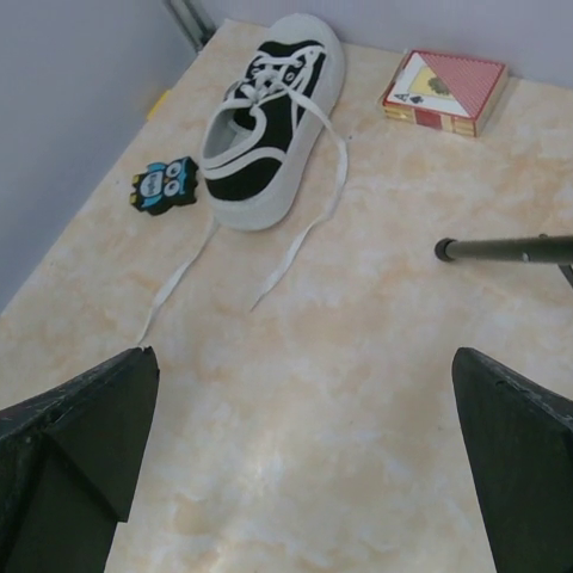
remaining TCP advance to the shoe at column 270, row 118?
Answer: About 12.5 inches
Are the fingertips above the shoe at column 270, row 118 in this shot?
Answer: No
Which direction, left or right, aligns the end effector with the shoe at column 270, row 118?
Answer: Left
